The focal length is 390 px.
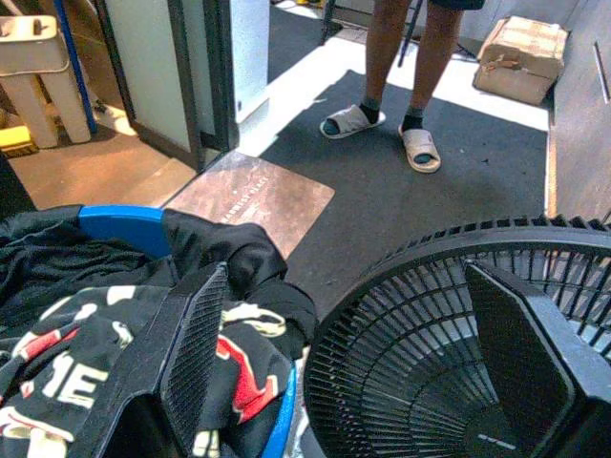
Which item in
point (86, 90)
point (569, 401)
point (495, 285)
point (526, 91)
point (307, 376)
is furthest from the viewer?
point (526, 91)

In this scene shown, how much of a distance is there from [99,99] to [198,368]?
54.80 inches

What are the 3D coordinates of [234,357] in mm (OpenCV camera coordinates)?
(-39, 76, 227)

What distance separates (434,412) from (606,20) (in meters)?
1.41

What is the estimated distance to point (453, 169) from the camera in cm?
118.7

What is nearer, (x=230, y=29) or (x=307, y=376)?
(x=307, y=376)

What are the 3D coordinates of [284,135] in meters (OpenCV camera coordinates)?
(-0.058, -0.298, 1.243)

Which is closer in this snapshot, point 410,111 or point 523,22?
point 410,111

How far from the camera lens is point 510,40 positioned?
56.35 inches

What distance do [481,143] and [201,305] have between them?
1379mm

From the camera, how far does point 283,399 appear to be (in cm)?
24.6

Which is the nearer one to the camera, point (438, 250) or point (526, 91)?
point (438, 250)

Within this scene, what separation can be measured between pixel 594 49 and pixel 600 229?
1.32 metres

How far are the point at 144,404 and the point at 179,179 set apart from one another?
1.07 meters

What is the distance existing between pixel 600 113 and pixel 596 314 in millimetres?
1017

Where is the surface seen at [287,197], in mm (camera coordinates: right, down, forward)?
(-39, -82, 1065)

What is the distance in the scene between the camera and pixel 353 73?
1.54 meters

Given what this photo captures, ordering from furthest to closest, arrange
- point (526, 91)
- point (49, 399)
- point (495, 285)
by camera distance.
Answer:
point (526, 91)
point (49, 399)
point (495, 285)

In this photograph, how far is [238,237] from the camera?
1.049 ft

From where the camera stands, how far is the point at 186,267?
34.2 cm

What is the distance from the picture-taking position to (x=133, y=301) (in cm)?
26.4

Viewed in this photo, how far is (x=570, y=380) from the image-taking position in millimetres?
66

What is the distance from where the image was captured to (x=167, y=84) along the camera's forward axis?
968mm
